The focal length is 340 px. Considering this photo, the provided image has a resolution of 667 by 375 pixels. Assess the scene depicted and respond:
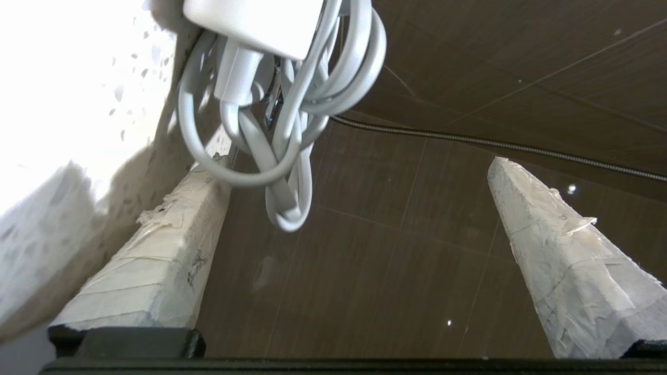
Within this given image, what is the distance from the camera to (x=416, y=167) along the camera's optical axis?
1.035 m

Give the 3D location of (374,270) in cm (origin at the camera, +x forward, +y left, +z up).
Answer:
(104.1, -12.7, -25.3)

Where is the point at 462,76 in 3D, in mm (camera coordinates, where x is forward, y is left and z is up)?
(541, -208, 180)

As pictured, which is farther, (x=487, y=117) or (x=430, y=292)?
(x=430, y=292)

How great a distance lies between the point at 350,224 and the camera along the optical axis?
1.037 meters

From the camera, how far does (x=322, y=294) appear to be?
103.9cm

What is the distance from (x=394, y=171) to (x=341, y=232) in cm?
24.6

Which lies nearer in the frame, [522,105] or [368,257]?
[522,105]

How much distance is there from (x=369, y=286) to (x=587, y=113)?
724mm

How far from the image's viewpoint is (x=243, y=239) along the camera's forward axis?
1.048 metres

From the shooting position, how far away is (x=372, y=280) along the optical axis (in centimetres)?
104.1

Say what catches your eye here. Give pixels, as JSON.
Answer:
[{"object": "metal hose", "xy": [495, 142]}, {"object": "white hair dryer", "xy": [250, 20]}]

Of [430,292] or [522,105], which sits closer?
[522,105]

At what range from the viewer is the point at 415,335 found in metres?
1.042

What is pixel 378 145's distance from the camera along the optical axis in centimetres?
102.8

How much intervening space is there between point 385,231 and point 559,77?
0.666 meters

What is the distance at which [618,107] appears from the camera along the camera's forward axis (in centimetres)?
48.2

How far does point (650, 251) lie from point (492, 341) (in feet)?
1.864
